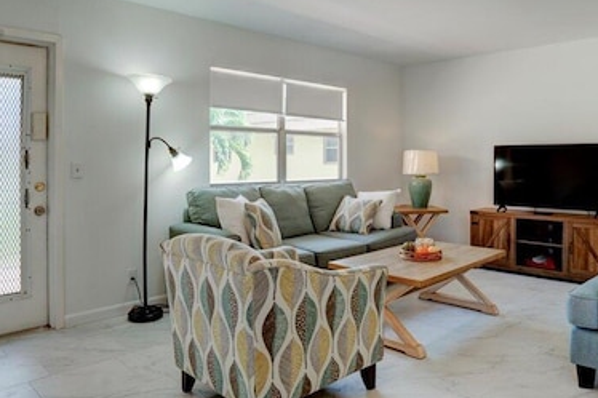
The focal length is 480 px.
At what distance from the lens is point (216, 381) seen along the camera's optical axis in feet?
7.53

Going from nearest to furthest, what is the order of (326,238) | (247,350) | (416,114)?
1. (247,350)
2. (326,238)
3. (416,114)

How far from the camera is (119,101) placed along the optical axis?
3.84 meters

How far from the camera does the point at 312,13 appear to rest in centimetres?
396

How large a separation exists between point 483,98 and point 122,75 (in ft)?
12.8

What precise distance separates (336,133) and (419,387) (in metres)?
3.50

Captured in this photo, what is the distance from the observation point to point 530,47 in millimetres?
4944

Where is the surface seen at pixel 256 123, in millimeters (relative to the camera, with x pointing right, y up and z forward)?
(-408, 760, 4807)

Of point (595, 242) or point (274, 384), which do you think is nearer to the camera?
point (274, 384)

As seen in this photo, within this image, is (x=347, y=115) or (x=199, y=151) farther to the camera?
(x=347, y=115)

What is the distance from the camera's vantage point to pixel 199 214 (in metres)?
4.06

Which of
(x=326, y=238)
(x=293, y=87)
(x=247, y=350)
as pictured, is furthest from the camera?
(x=293, y=87)

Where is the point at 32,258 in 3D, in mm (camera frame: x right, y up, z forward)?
(-1852, -399, 3619)

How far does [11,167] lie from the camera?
349cm

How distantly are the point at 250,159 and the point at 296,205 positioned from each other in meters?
0.71

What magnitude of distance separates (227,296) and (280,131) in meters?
3.11

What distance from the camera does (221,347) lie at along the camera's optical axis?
2.21 meters

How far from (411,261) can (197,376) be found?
1613 mm

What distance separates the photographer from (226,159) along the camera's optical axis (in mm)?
4569

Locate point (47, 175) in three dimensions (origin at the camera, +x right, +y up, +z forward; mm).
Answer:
(-1783, 187, 3618)

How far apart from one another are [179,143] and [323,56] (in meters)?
2.00

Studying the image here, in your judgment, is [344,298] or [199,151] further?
[199,151]

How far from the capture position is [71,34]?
3.57 metres
